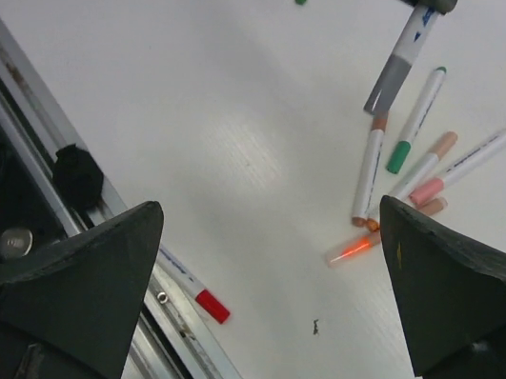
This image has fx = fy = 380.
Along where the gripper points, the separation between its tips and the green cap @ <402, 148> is 15.0cm.
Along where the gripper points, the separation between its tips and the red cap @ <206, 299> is 3.1cm.
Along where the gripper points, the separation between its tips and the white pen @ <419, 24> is 9.2cm.
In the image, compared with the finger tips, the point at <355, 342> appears lower.
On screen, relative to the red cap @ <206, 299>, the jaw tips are higher.
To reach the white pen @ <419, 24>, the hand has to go right.
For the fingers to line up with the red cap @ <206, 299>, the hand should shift 5.8cm to the left.
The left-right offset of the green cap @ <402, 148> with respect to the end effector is 11.7cm to the right.
